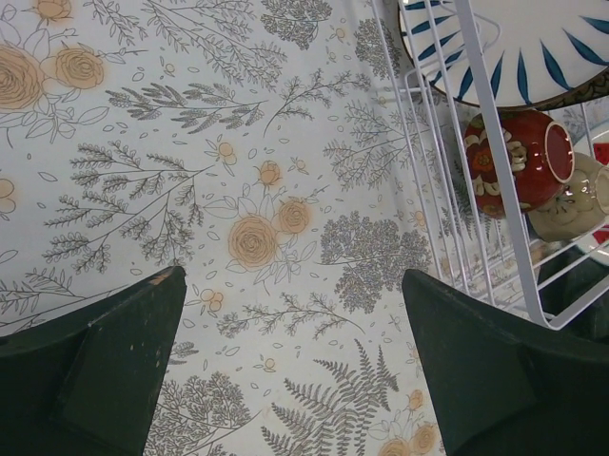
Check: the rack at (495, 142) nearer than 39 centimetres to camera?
Yes.
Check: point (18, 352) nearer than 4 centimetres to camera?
No.
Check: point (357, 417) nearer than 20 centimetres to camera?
No.
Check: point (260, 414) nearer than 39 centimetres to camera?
Yes.
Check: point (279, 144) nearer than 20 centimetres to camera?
No.
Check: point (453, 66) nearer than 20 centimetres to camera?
No.
